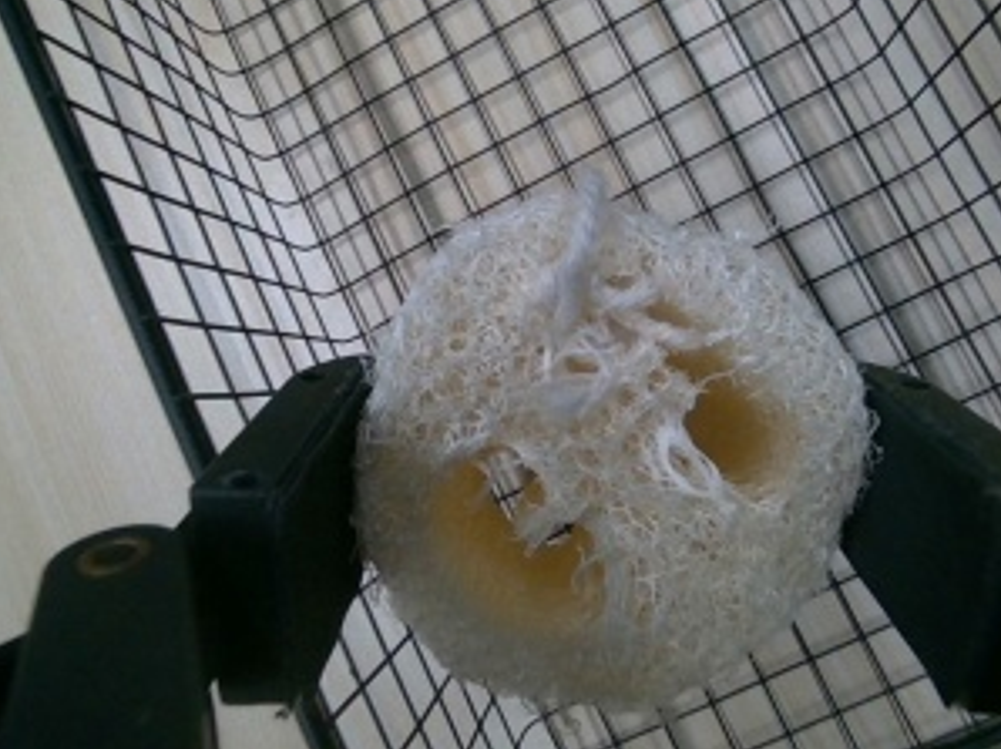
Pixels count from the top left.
Hey, how wide's the loofah sponge?
a. 8 cm
b. 4 cm
c. 5 cm
c
how far is the loofah sponge at (613,451) from the basket at (938,119) in real life
a. 14 cm
b. 29 cm
a
Which lies at the greater depth: the basket or the loofah sponge?
a. the loofah sponge
b. the basket
b
